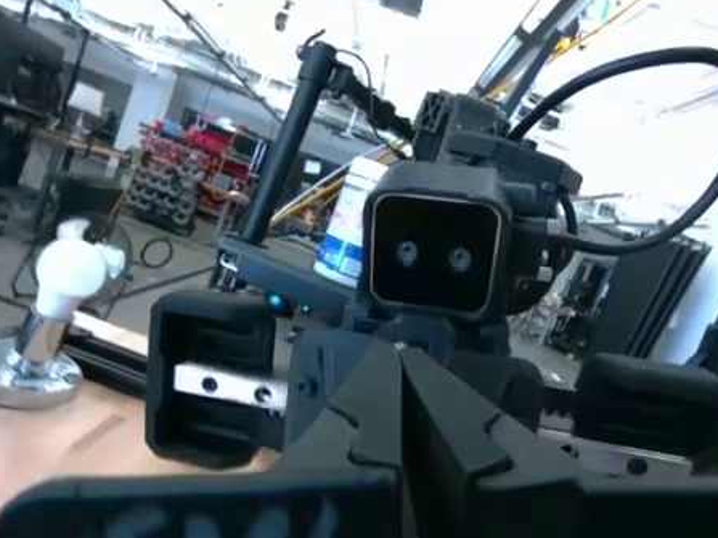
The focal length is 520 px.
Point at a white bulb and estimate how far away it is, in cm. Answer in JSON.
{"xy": [71, 264], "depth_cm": 47.7}
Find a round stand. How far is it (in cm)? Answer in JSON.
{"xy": [15, 391], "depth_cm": 46.4}
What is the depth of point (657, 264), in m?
3.723
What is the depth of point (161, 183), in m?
4.850
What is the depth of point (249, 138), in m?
4.966
